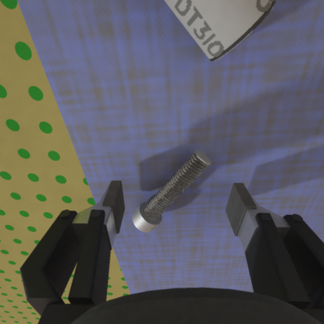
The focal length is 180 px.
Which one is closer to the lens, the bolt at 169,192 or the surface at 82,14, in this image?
The surface at 82,14

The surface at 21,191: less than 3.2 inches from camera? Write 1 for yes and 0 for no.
0

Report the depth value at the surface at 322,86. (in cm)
Approximately 8.9 centimetres

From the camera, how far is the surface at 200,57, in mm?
Approximately 84 millimetres

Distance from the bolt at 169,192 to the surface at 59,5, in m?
Approximately 0.103 metres

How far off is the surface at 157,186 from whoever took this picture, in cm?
Approximately 12.6 centimetres

